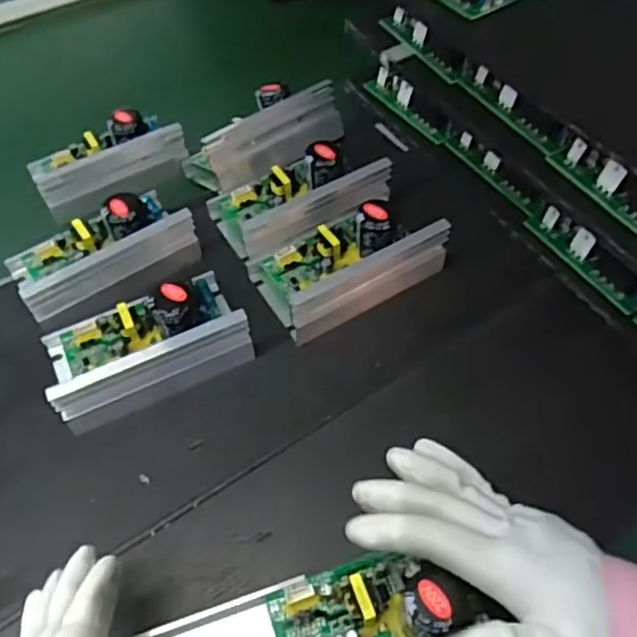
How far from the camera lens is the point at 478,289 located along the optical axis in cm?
50.3

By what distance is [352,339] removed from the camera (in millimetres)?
456

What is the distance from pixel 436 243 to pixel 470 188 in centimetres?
9.4

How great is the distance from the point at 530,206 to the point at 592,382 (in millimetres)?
153

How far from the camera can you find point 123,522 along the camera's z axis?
1.287ft

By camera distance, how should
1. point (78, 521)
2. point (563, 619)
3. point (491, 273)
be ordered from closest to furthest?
point (563, 619), point (78, 521), point (491, 273)

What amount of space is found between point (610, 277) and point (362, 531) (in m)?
0.278

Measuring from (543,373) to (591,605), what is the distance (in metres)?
0.197

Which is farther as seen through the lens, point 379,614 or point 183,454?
point 183,454

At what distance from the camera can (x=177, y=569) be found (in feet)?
1.225

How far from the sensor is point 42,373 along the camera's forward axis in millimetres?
453

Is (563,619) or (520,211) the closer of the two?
(563,619)

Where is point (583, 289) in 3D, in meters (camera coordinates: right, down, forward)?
(0.196, -0.022, 0.478)

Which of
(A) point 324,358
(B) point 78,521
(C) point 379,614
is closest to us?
(C) point 379,614

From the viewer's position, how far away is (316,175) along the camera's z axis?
496mm

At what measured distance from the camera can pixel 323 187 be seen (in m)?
0.506

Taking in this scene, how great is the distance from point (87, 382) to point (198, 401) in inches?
2.87

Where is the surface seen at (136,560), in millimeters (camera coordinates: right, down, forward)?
(-107, 142, 378)

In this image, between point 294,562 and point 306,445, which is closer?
point 294,562

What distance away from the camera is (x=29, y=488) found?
1.340 feet

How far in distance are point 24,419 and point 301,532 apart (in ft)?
0.670

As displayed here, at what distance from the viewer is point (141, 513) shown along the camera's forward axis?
0.395 m

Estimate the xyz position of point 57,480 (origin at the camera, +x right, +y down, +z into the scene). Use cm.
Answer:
(-16.6, 10.3, 41.1)
